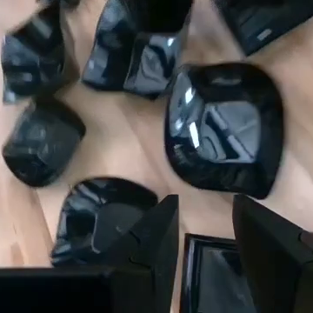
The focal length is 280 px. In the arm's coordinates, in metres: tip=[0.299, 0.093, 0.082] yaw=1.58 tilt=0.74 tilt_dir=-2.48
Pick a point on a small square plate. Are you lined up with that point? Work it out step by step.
Small square plate: pixel (214, 283)
Going straight down, the gripper lands at: (264, 210)
Error right in the image ≈ -0.030 m
Error up in the image ≈ -0.046 m
Image right, in the arm's axes = (cos(yaw), sin(yaw)) = (cos(1.58), sin(1.58)) = (-0.009, 1.000)
Image up, in the arm's axes = (-sin(yaw), cos(yaw)) = (-1.000, -0.009)
Move = error right · image right + error up · image up = -0.030 · (-0.009, 1.000) + (-0.046) · (-1.000, -0.009) = (0.046, -0.030) m
Goal = tip + move = (0.299, 0.093) + (0.046, -0.030) = (0.345, 0.063) m
Distance to move = √(0.046² + (-0.030)²) = 0.055 m
Lined up (within 0.02 m)? 0.055 ≥ 0.02, so no
